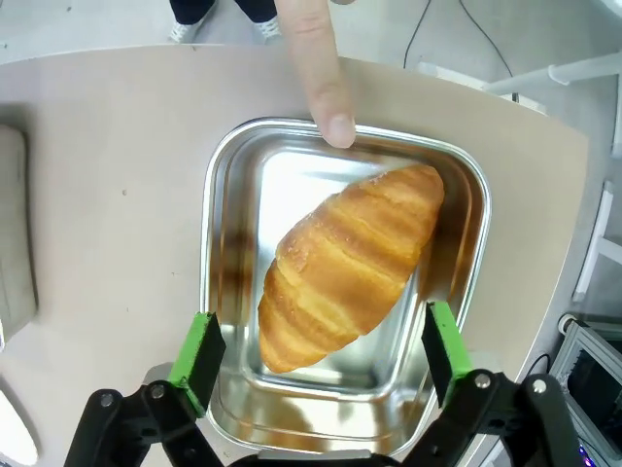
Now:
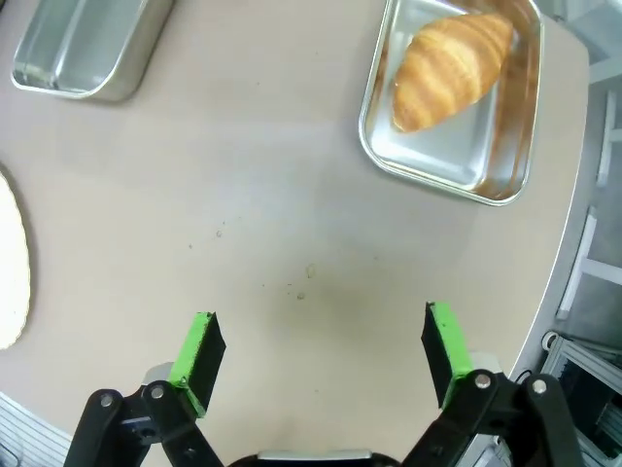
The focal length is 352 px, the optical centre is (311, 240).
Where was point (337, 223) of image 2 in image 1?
hidden
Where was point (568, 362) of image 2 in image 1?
[582, 349]
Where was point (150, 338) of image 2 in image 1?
out of view
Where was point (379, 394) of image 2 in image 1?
out of view
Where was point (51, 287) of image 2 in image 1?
[47, 434]
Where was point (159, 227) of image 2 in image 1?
hidden
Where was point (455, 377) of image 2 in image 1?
on the gripper
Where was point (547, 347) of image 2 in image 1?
[563, 331]
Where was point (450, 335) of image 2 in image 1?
on the gripper
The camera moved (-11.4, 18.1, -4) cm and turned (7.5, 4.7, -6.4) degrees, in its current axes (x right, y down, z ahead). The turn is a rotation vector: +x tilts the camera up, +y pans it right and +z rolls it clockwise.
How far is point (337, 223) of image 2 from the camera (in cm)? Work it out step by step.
Same point in image 1: hidden, so can't triangulate
Depth ≈ 26.1 cm
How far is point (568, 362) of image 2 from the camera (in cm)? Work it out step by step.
Same point in image 1: (582, 349)
Lens distortion: too large to triangulate
Depth ≈ 107.4 cm
